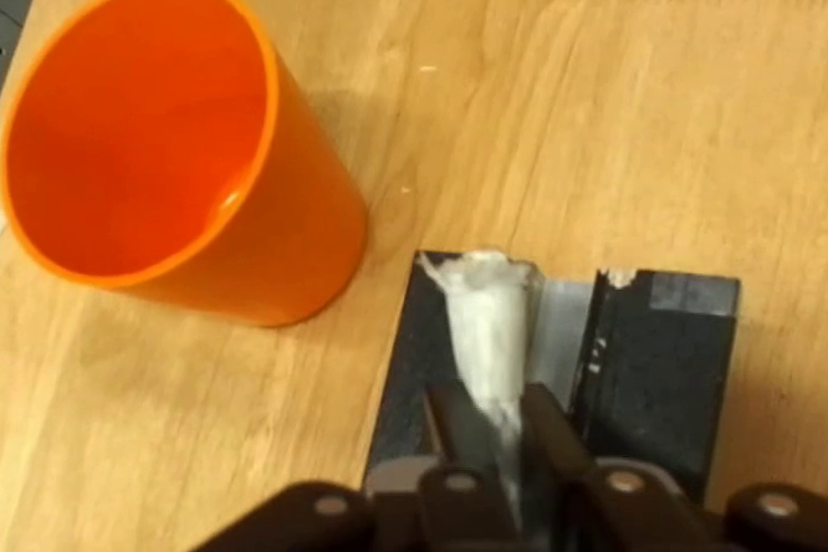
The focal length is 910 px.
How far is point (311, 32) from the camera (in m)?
0.300
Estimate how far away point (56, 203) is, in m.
0.234
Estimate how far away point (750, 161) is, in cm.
23.7
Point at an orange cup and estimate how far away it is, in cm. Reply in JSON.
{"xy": [183, 202], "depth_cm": 28.3}
